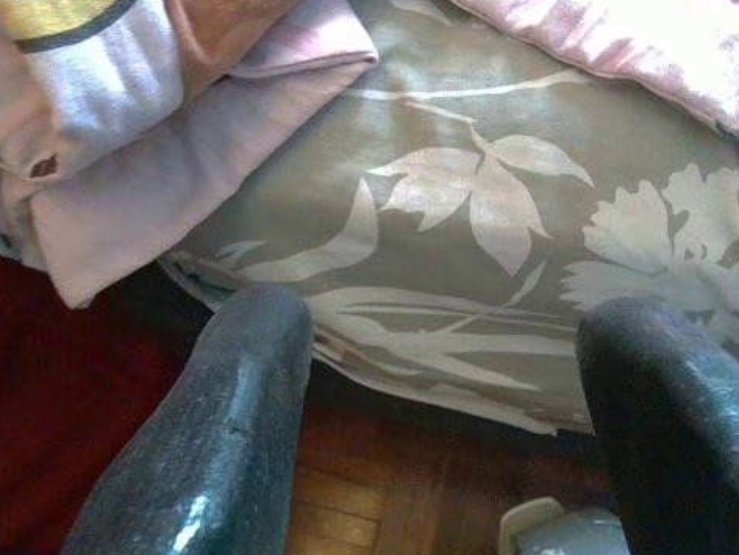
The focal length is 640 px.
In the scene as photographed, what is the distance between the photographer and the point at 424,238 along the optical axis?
274mm

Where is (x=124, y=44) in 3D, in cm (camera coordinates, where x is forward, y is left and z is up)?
(20.8, 7.9, 7.6)

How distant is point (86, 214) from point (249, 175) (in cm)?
6.7

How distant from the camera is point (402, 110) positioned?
0.263m

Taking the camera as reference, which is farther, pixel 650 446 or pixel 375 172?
pixel 375 172

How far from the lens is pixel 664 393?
0.233 ft

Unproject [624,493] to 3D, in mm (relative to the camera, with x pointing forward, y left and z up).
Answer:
(84, -35, -30)

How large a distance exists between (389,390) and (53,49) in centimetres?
28.0

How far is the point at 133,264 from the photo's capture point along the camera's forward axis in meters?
0.273

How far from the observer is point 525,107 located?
0.817 ft

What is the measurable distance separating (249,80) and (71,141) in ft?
0.235

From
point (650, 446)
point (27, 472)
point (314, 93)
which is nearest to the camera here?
point (650, 446)

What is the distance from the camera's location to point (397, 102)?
0.263 m

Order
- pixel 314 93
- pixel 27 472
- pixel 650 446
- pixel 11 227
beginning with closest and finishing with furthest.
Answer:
pixel 650 446
pixel 314 93
pixel 11 227
pixel 27 472

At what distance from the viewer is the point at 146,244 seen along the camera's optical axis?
0.884 ft

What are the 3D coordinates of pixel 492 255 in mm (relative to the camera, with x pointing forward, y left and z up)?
(270, -53, 9)

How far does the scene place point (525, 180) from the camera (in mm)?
253

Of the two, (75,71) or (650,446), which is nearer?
(650,446)

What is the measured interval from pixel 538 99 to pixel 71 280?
20.7 cm

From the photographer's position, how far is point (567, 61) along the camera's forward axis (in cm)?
24.2

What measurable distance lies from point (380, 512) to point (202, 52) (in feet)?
1.580

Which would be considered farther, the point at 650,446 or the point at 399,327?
the point at 399,327
